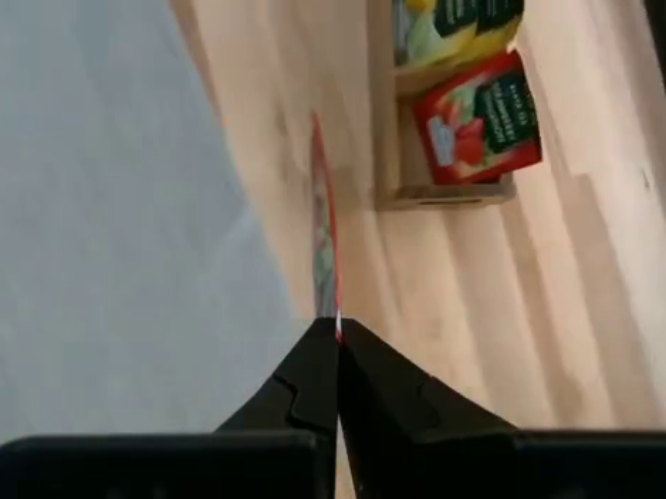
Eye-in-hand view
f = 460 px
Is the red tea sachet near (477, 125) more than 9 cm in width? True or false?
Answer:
false
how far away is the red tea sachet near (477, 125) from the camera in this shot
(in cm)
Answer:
27.5 cm
